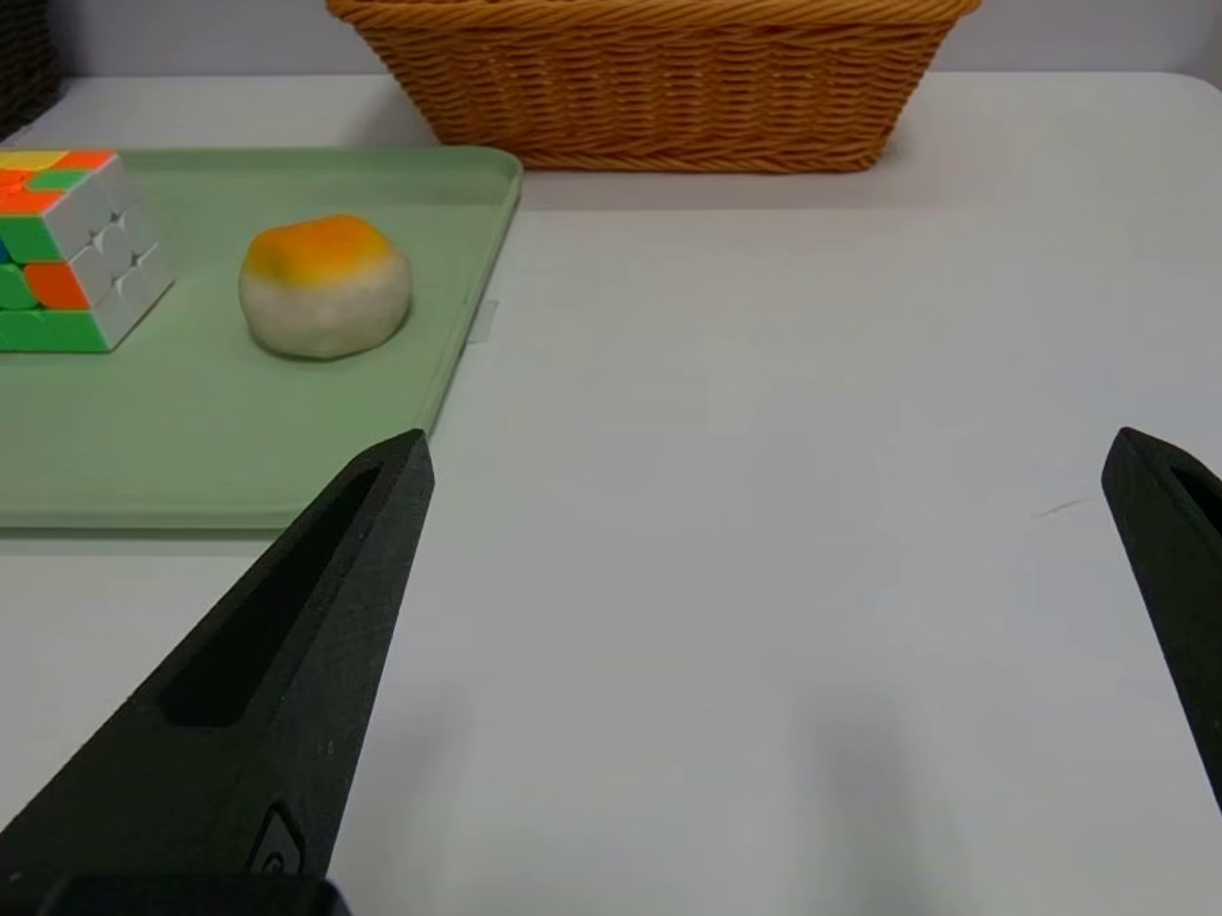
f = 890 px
Would you mind estimating how wide the bun is? Measure in centimeters. Digits only. 6.2
I want to know how far the cube at (29,248) is from the white table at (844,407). Measure in centimeters. Digits only. 28.7
Distance of the bun from the lens? Measure in centimeters. Digits only. 31.1
